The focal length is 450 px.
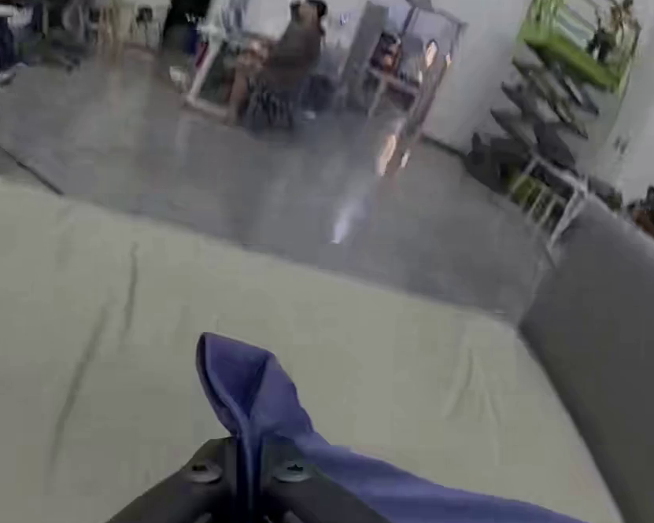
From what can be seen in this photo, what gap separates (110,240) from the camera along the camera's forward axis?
3.266 feet

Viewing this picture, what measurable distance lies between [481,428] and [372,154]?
445.5cm

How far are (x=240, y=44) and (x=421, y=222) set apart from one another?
226.0 centimetres

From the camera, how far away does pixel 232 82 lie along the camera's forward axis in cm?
392.7

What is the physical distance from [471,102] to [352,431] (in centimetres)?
739.5

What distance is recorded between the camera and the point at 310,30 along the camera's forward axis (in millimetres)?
3586

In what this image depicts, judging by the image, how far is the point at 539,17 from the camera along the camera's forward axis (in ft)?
18.12

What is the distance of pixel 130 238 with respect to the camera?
3.403 ft

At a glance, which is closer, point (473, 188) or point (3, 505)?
point (3, 505)

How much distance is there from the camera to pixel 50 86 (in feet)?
10.29

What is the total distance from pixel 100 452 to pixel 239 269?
2.091ft

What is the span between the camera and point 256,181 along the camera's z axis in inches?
120.48

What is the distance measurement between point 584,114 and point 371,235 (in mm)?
5424

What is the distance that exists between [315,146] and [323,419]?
153.09 inches

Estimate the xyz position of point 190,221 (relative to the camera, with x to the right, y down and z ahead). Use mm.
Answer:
(-705, -208, 2235)

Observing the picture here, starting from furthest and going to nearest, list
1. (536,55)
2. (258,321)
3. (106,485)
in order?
(536,55) → (258,321) → (106,485)

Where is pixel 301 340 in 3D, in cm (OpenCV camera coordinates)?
(-5.4, 17.8, 100.6)

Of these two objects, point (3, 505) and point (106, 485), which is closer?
point (3, 505)

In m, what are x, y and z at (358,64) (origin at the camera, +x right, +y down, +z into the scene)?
(0.567, -3.033, 6.533)

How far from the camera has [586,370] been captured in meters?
1.18

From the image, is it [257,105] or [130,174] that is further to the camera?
[257,105]

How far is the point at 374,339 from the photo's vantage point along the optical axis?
3.697 feet

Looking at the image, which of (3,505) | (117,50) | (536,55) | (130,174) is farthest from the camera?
(536,55)
